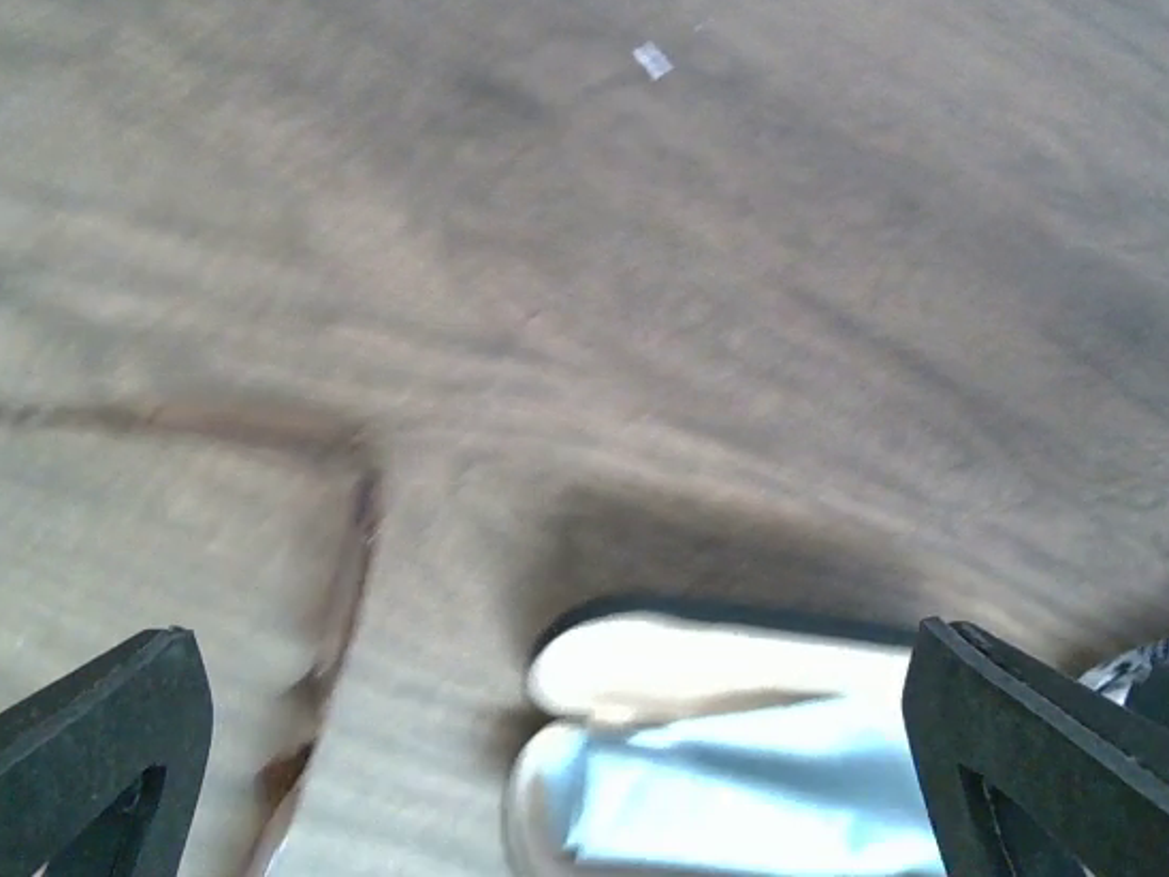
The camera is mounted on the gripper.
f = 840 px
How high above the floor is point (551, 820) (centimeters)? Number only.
2.5

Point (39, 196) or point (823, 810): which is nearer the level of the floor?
point (39, 196)

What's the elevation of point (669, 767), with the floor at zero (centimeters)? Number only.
2.0

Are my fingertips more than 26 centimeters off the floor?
No

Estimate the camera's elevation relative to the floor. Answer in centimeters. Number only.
27.5

